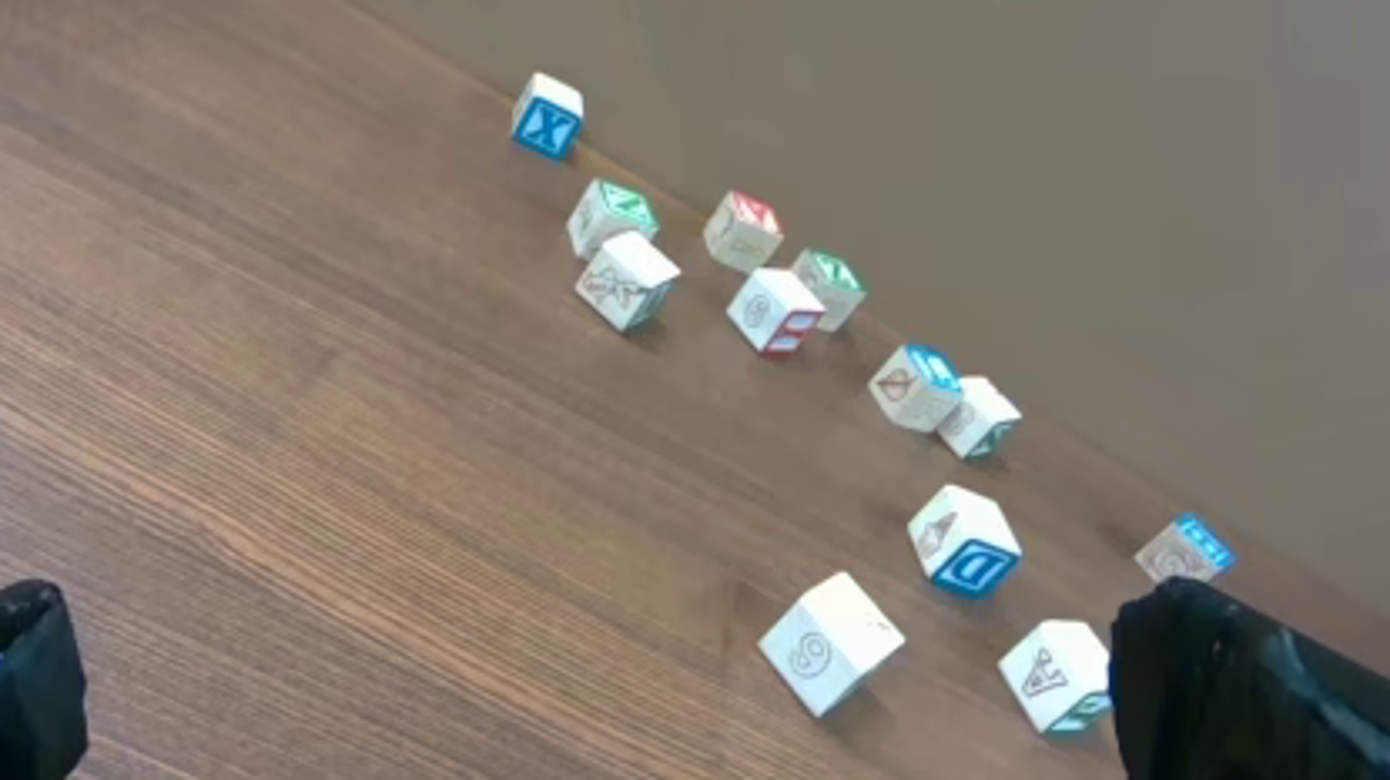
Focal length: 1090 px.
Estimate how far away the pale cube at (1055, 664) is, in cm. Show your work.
Physical span ≈ 3.9 cm
Edge pixels: (1035, 631), (1090, 722)
Span in the image = √((1090 - 1035)² + (722 - 631)²) = 106 px
Depth = focal length · physical span / span in the image = 1090 · 3.9 / 106 = 40.1 cm
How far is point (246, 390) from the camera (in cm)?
34.1
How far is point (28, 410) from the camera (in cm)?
29.3
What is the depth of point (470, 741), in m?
0.28
